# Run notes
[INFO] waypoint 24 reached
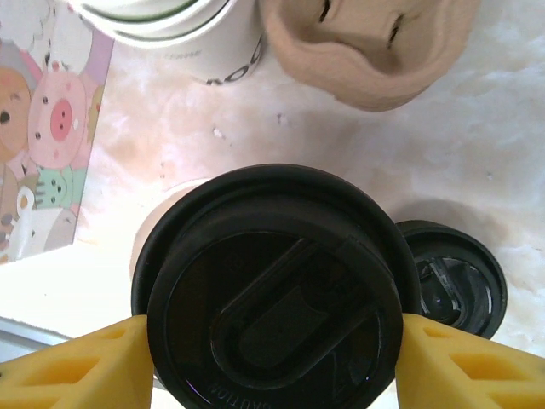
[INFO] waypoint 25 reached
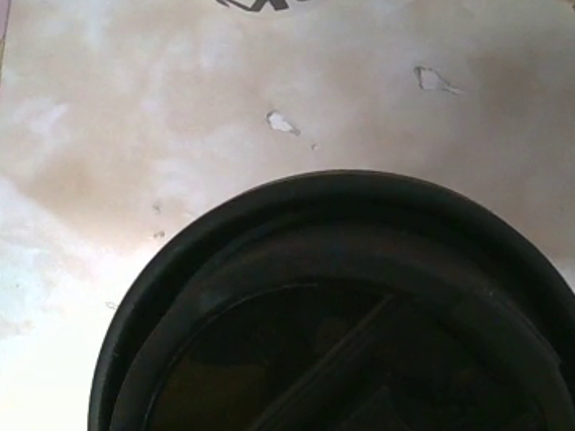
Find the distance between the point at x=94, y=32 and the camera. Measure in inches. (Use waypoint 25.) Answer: 8.9
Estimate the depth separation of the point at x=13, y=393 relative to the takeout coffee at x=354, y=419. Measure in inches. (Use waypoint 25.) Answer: 5.6
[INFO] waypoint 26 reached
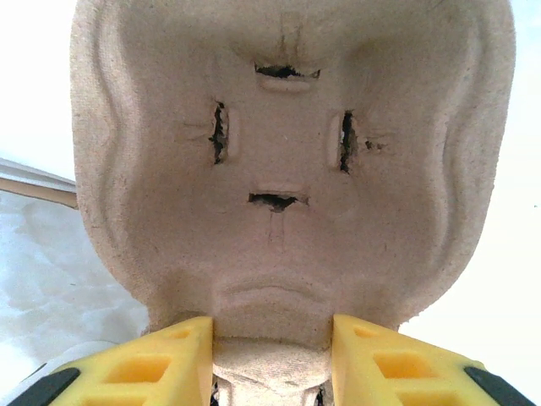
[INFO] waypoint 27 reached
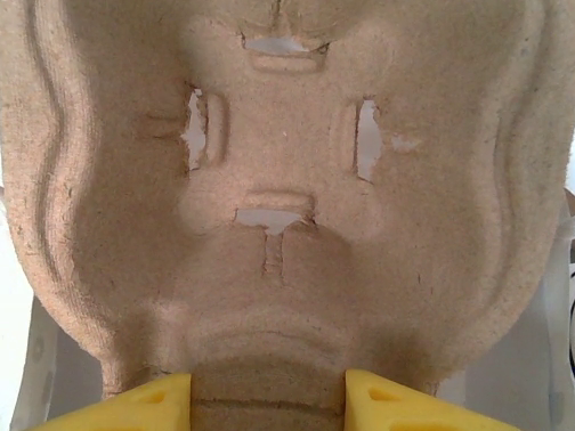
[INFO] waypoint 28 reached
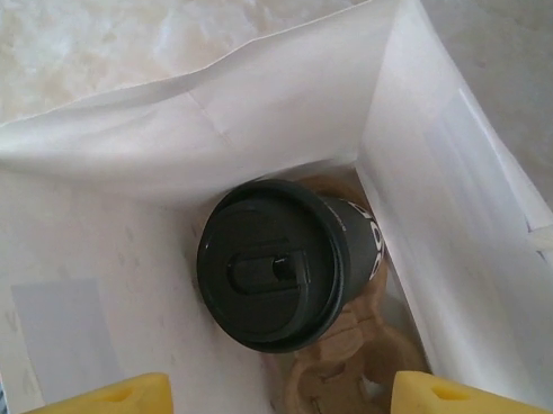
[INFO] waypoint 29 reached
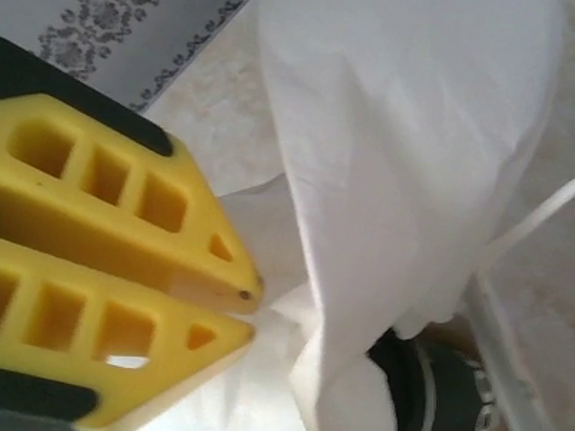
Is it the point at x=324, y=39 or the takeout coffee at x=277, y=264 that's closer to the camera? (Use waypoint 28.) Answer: point at x=324, y=39
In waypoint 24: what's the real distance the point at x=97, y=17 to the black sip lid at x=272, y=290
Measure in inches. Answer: 5.0
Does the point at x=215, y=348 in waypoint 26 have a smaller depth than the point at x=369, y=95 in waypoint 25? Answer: yes
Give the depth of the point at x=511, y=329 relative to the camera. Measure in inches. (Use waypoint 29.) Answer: 15.3
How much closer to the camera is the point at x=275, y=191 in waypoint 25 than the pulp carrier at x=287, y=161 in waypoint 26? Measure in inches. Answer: 0.8
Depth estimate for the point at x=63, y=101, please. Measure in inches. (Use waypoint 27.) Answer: 3.2
